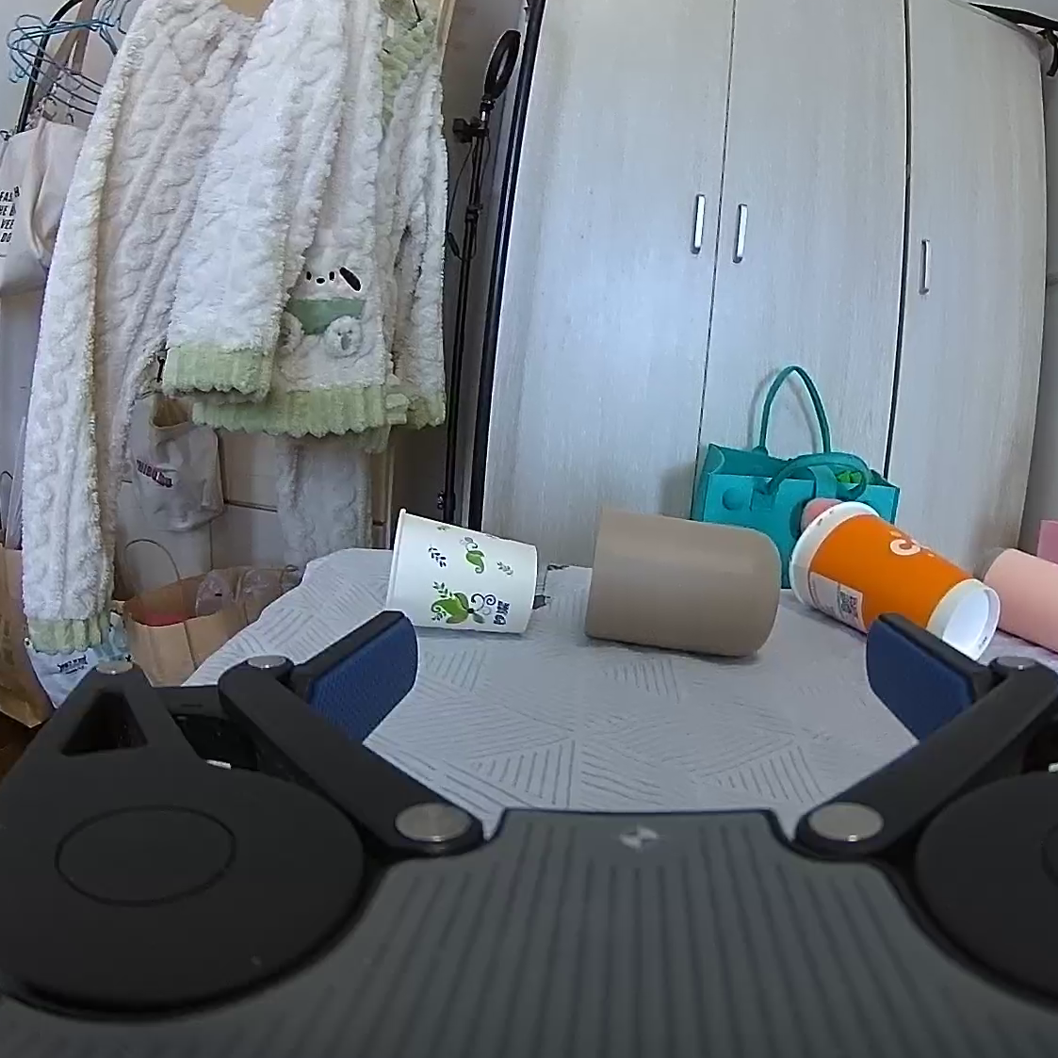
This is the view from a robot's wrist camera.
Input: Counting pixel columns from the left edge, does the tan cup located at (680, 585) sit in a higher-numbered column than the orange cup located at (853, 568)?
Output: no
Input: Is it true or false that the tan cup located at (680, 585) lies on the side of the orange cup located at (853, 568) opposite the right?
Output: true
